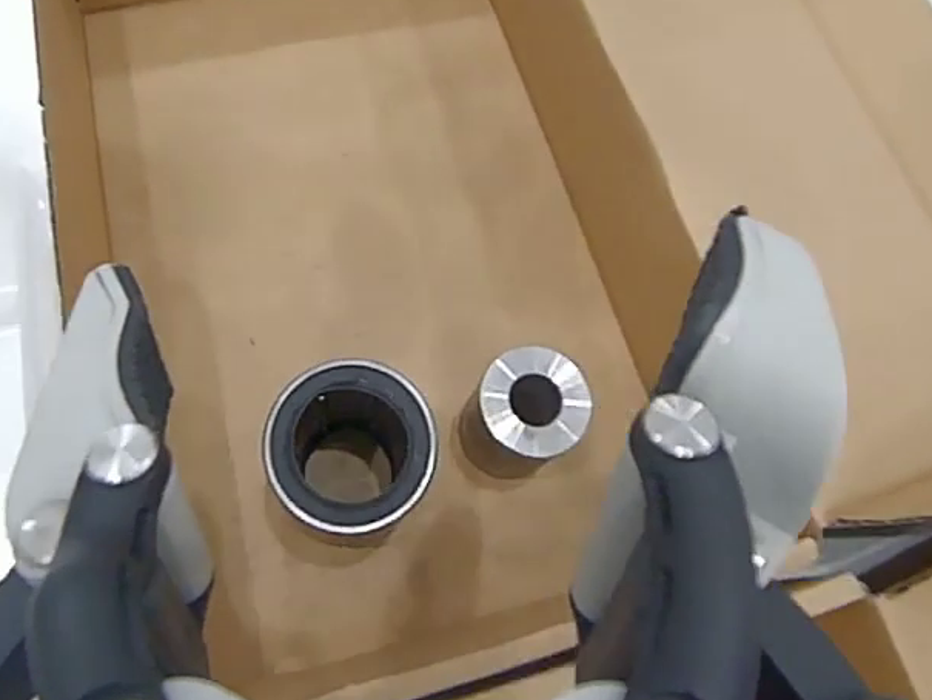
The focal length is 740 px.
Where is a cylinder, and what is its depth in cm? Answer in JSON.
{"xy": [532, 406], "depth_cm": 25.9}
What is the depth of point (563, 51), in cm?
32.6
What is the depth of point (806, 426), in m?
0.091
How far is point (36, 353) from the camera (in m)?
0.200
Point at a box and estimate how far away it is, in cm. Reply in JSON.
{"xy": [435, 107], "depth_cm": 35.3}
